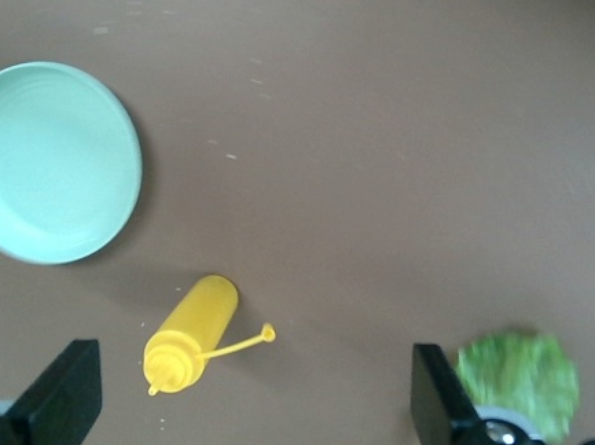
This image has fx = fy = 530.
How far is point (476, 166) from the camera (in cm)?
50.1
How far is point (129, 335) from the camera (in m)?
0.56
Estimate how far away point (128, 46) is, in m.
0.52
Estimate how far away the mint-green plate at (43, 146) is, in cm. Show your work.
Physical size ≈ 19.9 cm
Edge pixels: (43, 62), (43, 263)
Size in the image = 263 − 62 = 201 px
Depth = focal length × physical size / size in the image = 530 × 19.9 / 201 = 52.5 cm
